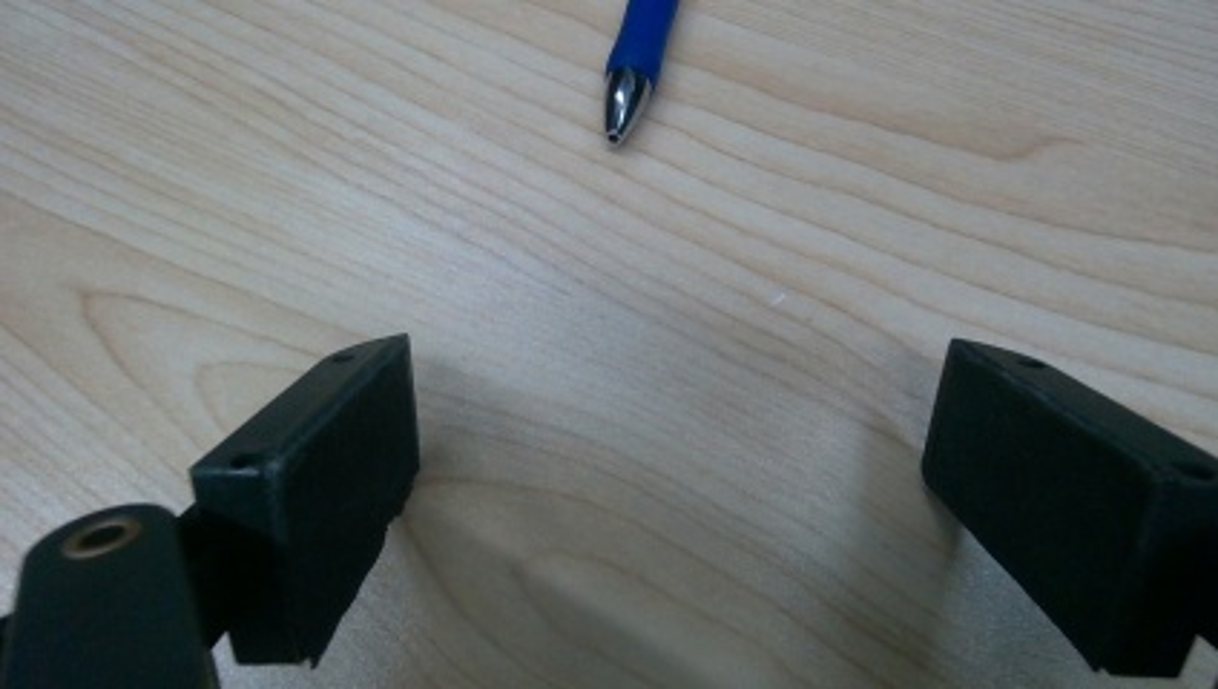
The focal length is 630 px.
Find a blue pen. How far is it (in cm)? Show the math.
Pixel: (636, 58)
Edges: (607, 62), (657, 76)
Size in the image = √((657 − 607)² + (76 − 62)²) = 52 px
Physical size ≈ 1.1 cm
Depth = focal length × physical size ÷ size in the image = 630 × 1.1 ÷ 52 = 13.3 cm
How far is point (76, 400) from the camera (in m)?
0.11
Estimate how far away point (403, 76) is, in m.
0.14
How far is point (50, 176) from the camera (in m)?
0.13
